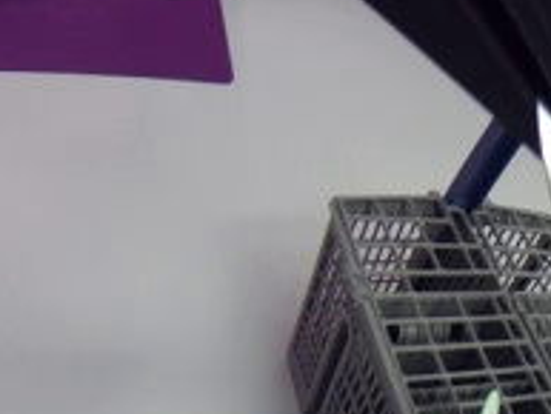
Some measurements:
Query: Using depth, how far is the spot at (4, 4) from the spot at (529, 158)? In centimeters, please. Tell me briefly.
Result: Roughly 60.3 cm in a straight line.
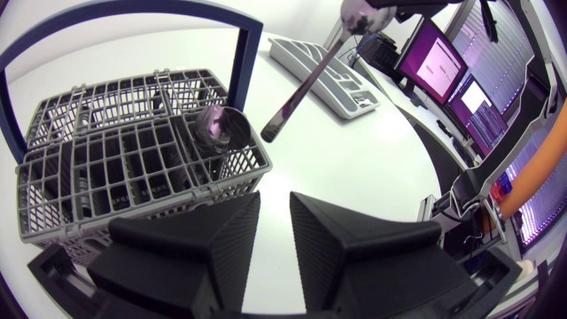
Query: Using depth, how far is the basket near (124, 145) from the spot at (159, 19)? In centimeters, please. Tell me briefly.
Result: Roughly 59.7 cm in a straight line.
